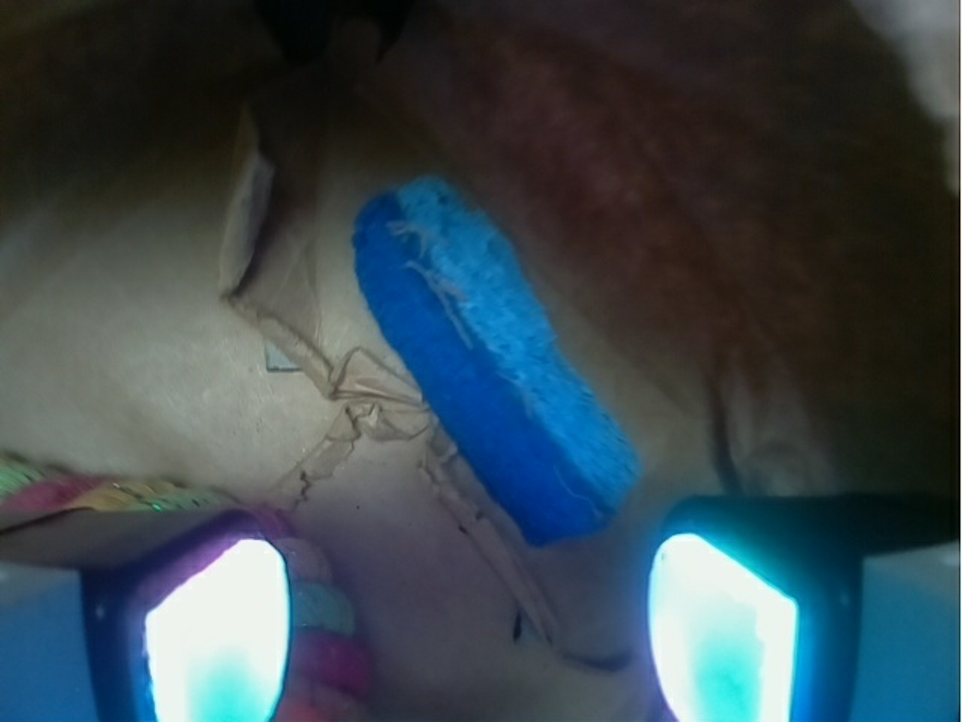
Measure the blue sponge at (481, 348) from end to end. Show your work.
Real span ~ 6.9 cm
Endpoints: (389, 193), (591, 532)
Span in pixels = sqrt((591 - 389)**2 + (532 - 193)**2) = 395 px
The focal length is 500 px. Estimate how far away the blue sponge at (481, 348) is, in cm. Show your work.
Depth = focal length * real span / span in pixels = 500 * 6.9 / 395 = 8.7 cm
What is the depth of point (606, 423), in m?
0.089
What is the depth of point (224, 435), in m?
0.105
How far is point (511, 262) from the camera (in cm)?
8.9
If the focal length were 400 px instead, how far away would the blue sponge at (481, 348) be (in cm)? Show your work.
Depth = focal length * real span / span in pixels = 400 * 6.9 / 395 = 7.0 cm
